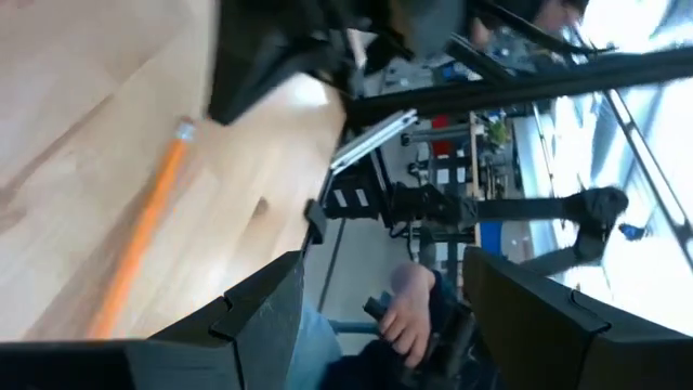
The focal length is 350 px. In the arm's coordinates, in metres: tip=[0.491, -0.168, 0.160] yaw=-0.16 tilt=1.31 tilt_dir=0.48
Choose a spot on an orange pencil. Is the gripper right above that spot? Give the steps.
Orange pencil: at (104, 323)
Going straight down, the gripper lands at: (45, 270)
Offset right in the picture ~ 0.032 m
Offset up in the picture ~ -0.025 m
Picture right, in the arm's axes = (cos(yaw), sin(yaw)) = (cos(-0.16), sin(-0.16)) = (0.987, -0.159)
Picture up, in the arm's axes = (-sin(yaw), cos(yaw)) = (0.159, 0.987)
Move = offset right * picture right + offset up * picture up = 0.032 * (0.987, -0.159) + (-0.025) * (0.159, 0.987) = (0.028, -0.030) m
Target = tip + move = (0.491, -0.168) + (0.028, -0.030) = (0.519, -0.198) m
Length of the move = sqrt(0.028**2 + (-0.030)**2) = 0.041 m
Lined up (within 0.02 m)? 0.041 >= 0.02, so no
